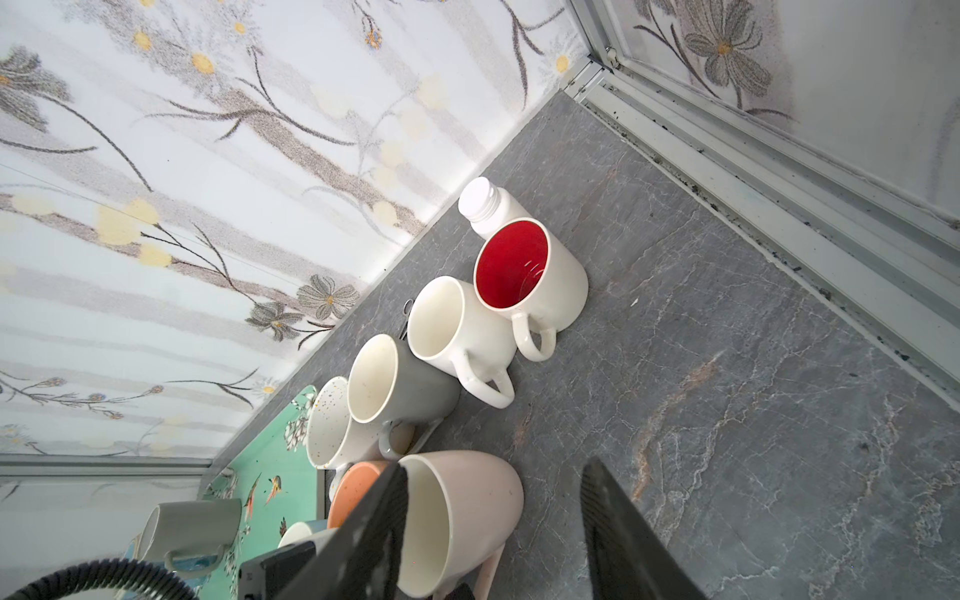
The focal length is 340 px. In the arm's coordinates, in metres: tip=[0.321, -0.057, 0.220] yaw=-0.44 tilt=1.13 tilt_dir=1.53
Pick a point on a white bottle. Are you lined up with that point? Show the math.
White bottle: pixel (488, 205)
Going straight down, the gripper lands at: (680, 488)
Offset right in the image ≈ -0.083 m
Offset up in the image ≈ 0.218 m
Image right, in the arm's axes = (cos(yaw), sin(yaw)) = (cos(-0.44), sin(-0.44)) = (0.905, -0.426)
Image up, in the arm's axes = (-sin(yaw), cos(yaw)) = (0.426, 0.905)
Move = offset right × image right + offset up × image up = -0.083 × (0.905, -0.426) + 0.218 × (0.426, 0.905) = (0.018, 0.233) m
Goal = tip + move = (0.321, -0.057) + (0.018, 0.233) = (0.339, 0.176) m
Distance to move = √(0.018² + 0.233²) = 0.234 m
Lined up (within 0.02 m)? 0.234 ≥ 0.02, so no
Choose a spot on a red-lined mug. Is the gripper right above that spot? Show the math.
Red-lined mug: pixel (528, 273)
Going straight down, the gripper lands at: (680, 488)
Offset right in the image ≈ -0.087 m
Offset up in the image ≈ 0.183 m
Image right, in the arm's axes = (cos(yaw), sin(yaw)) = (cos(-0.44), sin(-0.44)) = (0.905, -0.426)
Image up, in the arm's axes = (-sin(yaw), cos(yaw)) = (0.426, 0.905)
Move = offset right × image right + offset up × image up = -0.087 × (0.905, -0.426) + 0.183 × (0.426, 0.905) = (-0.001, 0.203) m
Goal = tip + move = (0.321, -0.057) + (-0.001, 0.203) = (0.320, 0.146) m
Distance to move = √((-0.001)² + 0.203²) = 0.203 m
Lined up (within 0.02 m)? 0.203 ≥ 0.02, so no
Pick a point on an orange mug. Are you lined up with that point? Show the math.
Orange mug: pixel (351, 480)
Going straight down, the gripper lands at: (680, 488)
Offset right in the image ≈ -0.262 m
Offset up in the image ≈ 0.009 m
Image right, in the arm's axes = (cos(yaw), sin(yaw)) = (cos(-0.44), sin(-0.44)) = (0.905, -0.426)
Image up, in the arm's axes = (-sin(yaw), cos(yaw)) = (0.426, 0.905)
Move = offset right × image right + offset up × image up = -0.262 × (0.905, -0.426) + 0.009 × (0.426, 0.905) = (-0.233, 0.120) m
Goal = tip + move = (0.321, -0.057) + (-0.233, 0.120) = (0.088, 0.063) m
Distance to move = √((-0.233)² + 0.120²) = 0.262 m
Lined up (within 0.02 m)? 0.262 ≥ 0.02, so no
